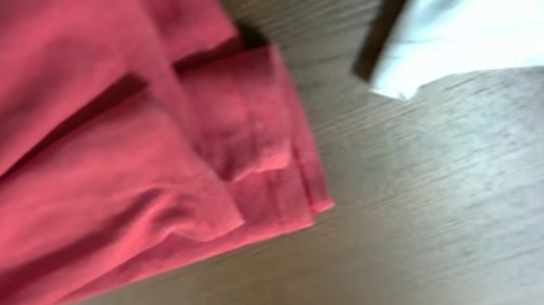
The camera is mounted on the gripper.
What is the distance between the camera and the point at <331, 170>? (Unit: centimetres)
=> ~22.9cm
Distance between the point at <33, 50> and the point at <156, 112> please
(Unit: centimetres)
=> ~5.0cm
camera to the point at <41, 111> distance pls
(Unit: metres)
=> ~0.163m
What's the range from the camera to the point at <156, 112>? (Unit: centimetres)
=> ~17.2cm
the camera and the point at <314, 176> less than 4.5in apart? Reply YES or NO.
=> NO
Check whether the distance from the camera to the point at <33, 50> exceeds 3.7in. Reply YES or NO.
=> YES
